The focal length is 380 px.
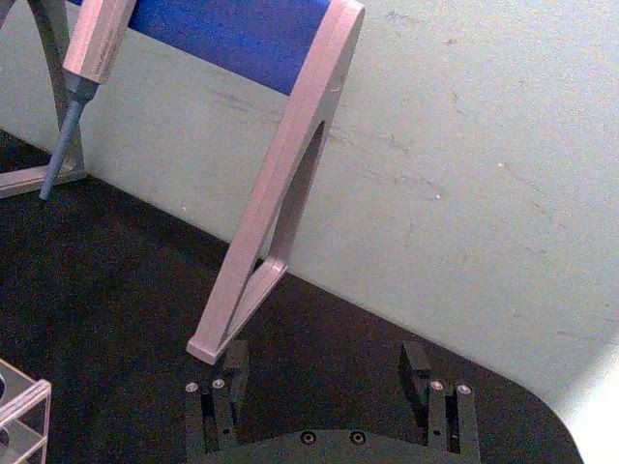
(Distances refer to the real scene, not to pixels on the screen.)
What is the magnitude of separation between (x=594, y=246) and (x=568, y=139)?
10.6 centimetres

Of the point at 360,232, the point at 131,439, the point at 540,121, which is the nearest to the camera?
the point at 131,439

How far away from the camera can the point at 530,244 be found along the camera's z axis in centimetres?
37.2

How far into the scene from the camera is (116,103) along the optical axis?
44.7cm

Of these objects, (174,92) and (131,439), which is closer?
(131,439)

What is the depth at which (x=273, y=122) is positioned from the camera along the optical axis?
405mm

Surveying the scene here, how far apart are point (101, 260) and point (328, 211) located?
23.0cm

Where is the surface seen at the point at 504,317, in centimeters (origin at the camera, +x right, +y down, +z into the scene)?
(21.0, 9.1, 40.3)

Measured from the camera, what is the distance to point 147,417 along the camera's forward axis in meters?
0.243

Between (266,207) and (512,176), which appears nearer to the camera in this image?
(266,207)

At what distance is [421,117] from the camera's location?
36.1 centimetres

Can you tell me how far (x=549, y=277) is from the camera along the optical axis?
0.378 m

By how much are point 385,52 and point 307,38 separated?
0.416 ft

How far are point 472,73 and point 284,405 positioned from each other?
32.2 centimetres

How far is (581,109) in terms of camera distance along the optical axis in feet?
1.064

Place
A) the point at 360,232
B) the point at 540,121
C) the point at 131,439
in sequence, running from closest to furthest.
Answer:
the point at 131,439, the point at 540,121, the point at 360,232

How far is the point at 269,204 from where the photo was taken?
26.9 centimetres

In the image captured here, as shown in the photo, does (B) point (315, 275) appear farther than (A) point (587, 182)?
Yes

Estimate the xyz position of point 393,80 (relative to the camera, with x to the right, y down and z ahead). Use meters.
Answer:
(0.081, -0.143, 0.356)

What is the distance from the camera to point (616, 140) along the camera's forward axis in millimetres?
325

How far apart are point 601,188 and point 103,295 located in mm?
446

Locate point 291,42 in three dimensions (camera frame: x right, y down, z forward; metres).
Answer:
(-0.010, -0.128, 0.256)

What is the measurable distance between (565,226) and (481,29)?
0.197 meters
